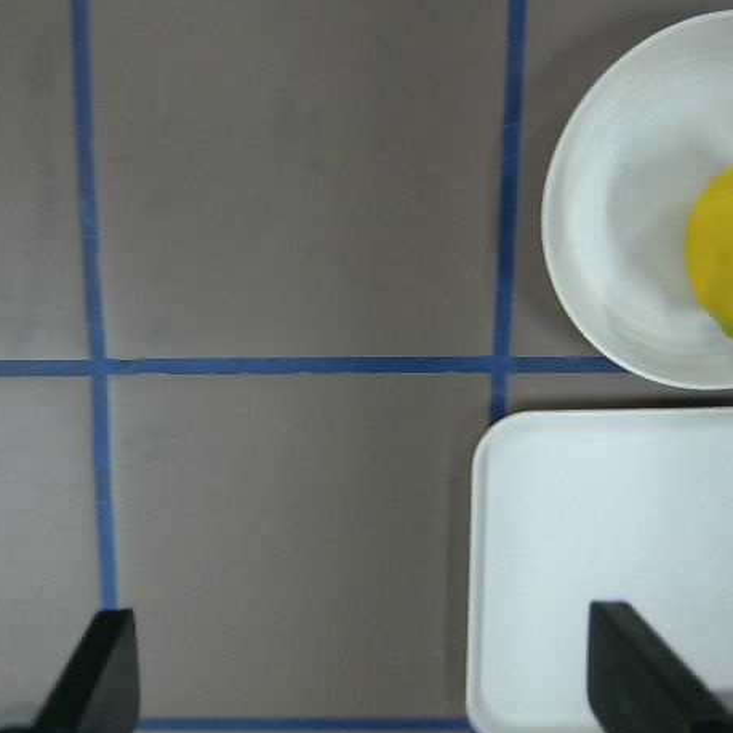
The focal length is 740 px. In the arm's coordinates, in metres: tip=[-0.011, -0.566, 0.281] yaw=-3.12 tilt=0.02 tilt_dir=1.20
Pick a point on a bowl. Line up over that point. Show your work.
Bowl: pixel (709, 95)
Where the gripper would land: (327, 389)
Offset right in the image ≈ 0.215 m
Offset up in the image ≈ 0.162 m
Image right, in the arm's axes = (cos(yaw), sin(yaw)) = (cos(-3.12), sin(-3.12)) = (-1.000, -0.022)
Image up, in the arm's axes = (-sin(yaw), cos(yaw)) = (0.022, -1.000)
Move = offset right × image right + offset up × image up = 0.215 × (-1.000, -0.022) + 0.162 × (0.022, -1.000) = (-0.211, -0.167) m
Target = tip + move = (-0.011, -0.566) + (-0.211, -0.167) = (-0.222, -0.733) m
Length of the move = √((-0.211)² + (-0.167)²) = 0.269 m
Lined up to begin with (within 0.02 m)? 0.269 ≥ 0.02, so no
